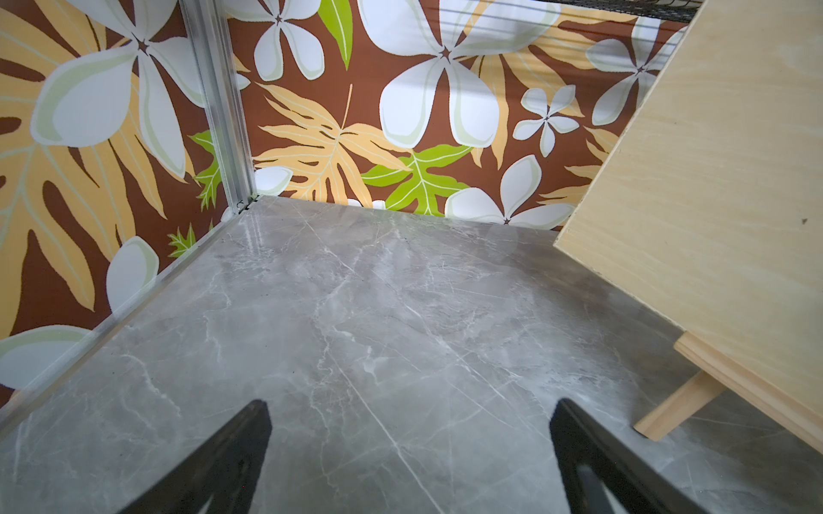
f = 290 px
How far ahead, along the approach direction, is the plywood board located at column 695, row 223 from the gripper fingers (cm)? Number only. 12.9
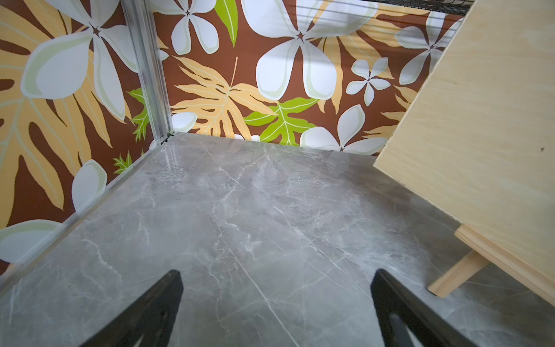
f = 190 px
How far ahead, along the approach direction, is the plywood board located at column 469, row 151 from the gripper fingers (cm)? Number only. 12.9
